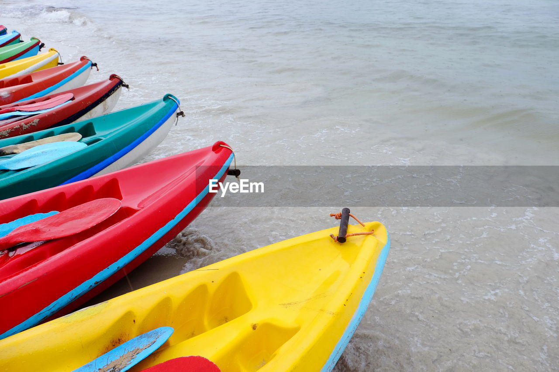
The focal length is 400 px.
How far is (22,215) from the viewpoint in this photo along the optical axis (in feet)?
9.23

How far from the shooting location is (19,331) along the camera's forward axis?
212cm

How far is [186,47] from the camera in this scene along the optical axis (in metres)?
11.5

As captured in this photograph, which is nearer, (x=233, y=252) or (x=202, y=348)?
(x=202, y=348)

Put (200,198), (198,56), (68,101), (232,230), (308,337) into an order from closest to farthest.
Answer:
(308,337)
(200,198)
(232,230)
(68,101)
(198,56)

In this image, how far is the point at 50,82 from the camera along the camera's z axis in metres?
5.94

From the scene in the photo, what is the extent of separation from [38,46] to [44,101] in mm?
4636

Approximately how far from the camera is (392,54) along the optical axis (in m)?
9.97

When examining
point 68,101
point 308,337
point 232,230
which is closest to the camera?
point 308,337

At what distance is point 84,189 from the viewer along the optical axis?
2977 millimetres

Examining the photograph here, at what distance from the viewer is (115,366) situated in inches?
68.2

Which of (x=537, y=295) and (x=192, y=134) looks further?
(x=192, y=134)

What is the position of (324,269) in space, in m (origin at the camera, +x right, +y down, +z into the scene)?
(0.25, 0.47, 2.23)

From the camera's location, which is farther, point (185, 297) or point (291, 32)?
point (291, 32)

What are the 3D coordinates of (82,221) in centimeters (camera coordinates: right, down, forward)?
(-131, 23, 266)

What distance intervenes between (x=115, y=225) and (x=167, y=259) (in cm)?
78

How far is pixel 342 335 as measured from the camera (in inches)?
72.6

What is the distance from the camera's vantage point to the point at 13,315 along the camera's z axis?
2.06 metres

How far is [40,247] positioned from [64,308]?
44 cm

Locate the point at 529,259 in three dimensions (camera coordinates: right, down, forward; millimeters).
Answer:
(2058, 603, 3291)

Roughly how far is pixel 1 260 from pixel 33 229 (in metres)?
0.25

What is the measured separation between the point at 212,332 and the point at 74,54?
36.1 ft

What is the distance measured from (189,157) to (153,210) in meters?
0.75
